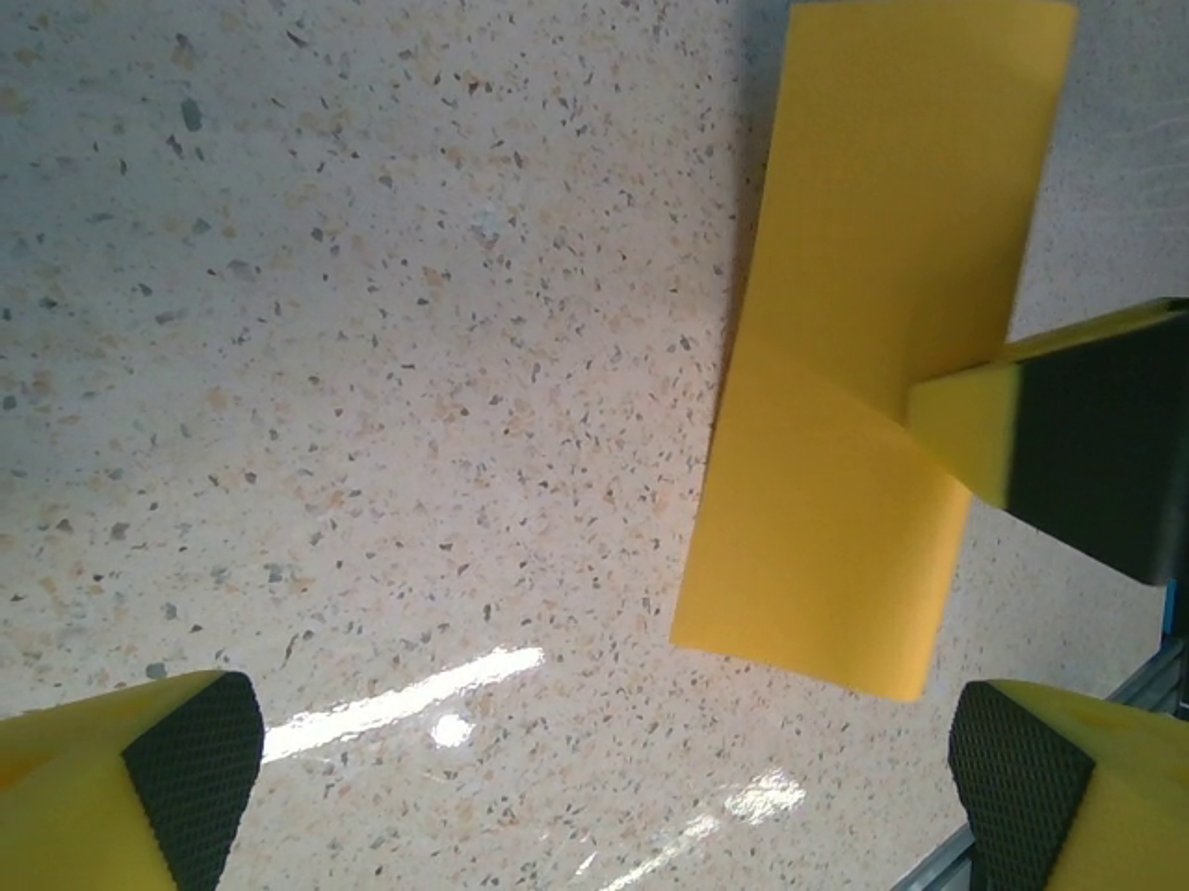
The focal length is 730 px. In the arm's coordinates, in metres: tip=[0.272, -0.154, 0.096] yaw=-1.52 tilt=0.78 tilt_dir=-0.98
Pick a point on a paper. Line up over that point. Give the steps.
Paper: at (914, 112)
Where the gripper would land: (350, 568)
Offset right in the picture ≈ 0.142 m
Offset up in the picture ≈ 0.116 m
Picture right, in the arm's axes = (cos(yaw), sin(yaw)) = (cos(-1.52), sin(-1.52)) = (0.051, -0.999)
Picture up, in the arm's axes = (-sin(yaw), cos(yaw)) = (0.999, 0.051)
Move = offset right × picture right + offset up × picture up = 0.142 × (0.051, -0.999) + 0.116 × (0.999, 0.051) = (0.123, -0.136) m
Target = tip + move = (0.272, -0.154) + (0.123, -0.136) = (0.395, -0.290) m
Length of the move = √(0.123² + (-0.136)²) = 0.183 m
Already lined up (within 0.02 m)? 0.183 ≥ 0.02, so no
